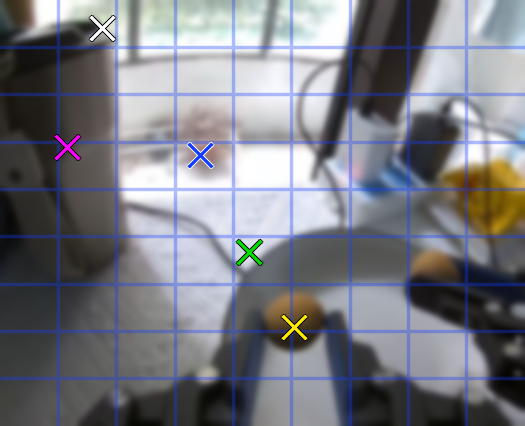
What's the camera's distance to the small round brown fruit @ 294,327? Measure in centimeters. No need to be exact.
10 centimetres
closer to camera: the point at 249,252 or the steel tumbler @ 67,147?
The steel tumbler @ 67,147
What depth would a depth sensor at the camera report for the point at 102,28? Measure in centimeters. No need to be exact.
13 centimetres
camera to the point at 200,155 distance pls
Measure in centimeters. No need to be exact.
158 centimetres
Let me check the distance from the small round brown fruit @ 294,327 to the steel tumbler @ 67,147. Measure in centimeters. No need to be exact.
14 centimetres
